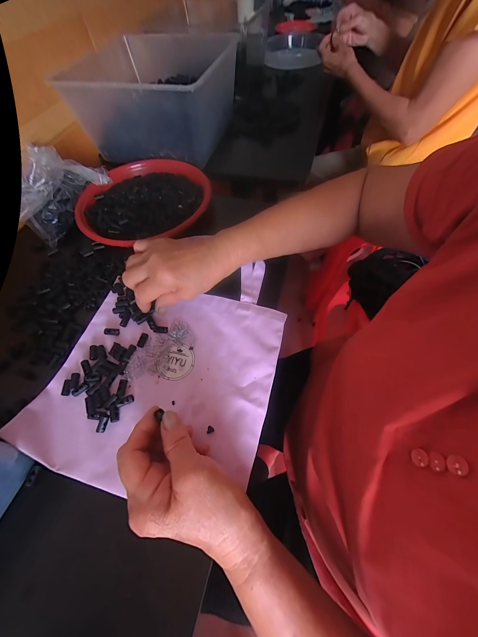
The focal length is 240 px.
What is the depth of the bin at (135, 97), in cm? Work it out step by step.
Opposite edges: (50, 83), (234, 83)
Real size ≈ 39.3 cm
Apparent size = 234 - 50 = 184 px
Depth = focal length · real size / apparent size = 240 · 39.3 / 184 = 51.3 cm
